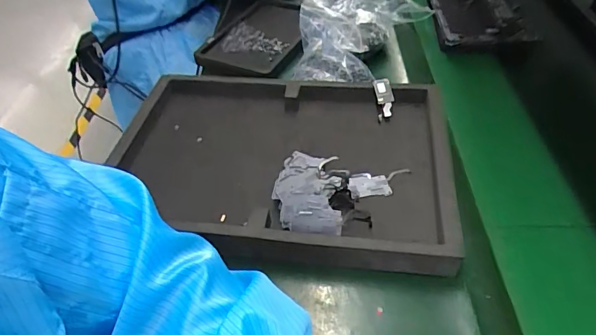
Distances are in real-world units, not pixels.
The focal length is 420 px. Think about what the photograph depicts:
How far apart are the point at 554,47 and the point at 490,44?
0.103m

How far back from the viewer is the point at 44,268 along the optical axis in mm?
248

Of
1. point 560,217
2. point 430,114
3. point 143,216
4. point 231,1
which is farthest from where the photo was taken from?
point 231,1

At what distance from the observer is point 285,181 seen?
489 mm

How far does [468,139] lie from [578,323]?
25.2cm

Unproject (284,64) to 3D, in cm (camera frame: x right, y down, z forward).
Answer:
(-2.3, -18.1, 74.8)

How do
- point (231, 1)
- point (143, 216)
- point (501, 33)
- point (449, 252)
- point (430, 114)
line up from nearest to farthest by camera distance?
point (143, 216) < point (449, 252) < point (430, 114) < point (501, 33) < point (231, 1)

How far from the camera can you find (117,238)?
11.83 inches

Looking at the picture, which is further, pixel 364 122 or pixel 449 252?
pixel 364 122

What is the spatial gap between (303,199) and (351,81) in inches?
9.65

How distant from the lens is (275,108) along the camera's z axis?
2.082 ft

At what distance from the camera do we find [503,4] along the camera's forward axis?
0.830 metres

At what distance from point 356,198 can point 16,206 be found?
1.152ft

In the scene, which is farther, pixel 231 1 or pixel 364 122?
pixel 231 1

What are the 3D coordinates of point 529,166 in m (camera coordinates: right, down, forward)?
(0.304, -0.002, 0.558)

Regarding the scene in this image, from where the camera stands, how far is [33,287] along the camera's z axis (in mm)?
232

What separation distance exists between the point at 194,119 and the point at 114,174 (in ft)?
0.930

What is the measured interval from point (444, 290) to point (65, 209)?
35.6 centimetres

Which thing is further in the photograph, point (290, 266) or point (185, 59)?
point (185, 59)

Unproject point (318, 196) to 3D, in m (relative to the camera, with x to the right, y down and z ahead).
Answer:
(0.023, 0.032, 0.472)

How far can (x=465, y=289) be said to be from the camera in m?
0.432

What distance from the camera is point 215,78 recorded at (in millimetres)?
648

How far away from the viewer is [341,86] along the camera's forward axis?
0.629 m
